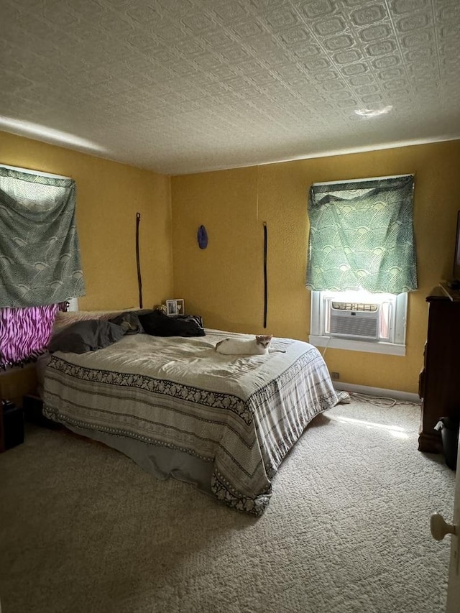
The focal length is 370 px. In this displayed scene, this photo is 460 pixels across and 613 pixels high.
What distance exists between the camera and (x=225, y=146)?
341cm

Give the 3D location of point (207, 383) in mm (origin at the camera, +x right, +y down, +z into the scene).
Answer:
(-144, 488, 2377)

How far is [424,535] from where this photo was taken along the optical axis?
188 cm

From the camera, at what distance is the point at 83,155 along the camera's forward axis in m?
3.61

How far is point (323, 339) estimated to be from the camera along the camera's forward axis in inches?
154

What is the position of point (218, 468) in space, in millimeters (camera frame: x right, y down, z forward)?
(-63, 920, 2131)

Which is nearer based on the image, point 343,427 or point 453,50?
point 453,50

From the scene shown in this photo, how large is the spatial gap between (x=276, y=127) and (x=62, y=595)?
3.11m

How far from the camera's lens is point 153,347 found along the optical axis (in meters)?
3.18

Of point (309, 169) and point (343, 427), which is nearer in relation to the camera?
point (343, 427)

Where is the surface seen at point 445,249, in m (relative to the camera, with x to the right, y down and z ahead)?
(1.91, -0.50, 3.31)

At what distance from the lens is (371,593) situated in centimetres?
156

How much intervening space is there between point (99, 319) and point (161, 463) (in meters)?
1.55

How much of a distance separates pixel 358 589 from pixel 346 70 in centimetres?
249

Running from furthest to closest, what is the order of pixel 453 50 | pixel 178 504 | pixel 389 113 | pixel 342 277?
pixel 342 277
pixel 389 113
pixel 178 504
pixel 453 50

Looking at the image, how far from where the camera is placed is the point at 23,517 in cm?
201

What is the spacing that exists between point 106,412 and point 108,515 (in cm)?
79

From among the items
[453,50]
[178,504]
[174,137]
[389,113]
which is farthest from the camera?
[174,137]

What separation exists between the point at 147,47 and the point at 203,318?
3.21 metres

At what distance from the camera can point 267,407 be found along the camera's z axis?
2.35 meters

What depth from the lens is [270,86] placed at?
2.19m

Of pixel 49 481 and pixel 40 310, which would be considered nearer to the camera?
pixel 49 481

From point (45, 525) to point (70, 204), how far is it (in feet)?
8.53
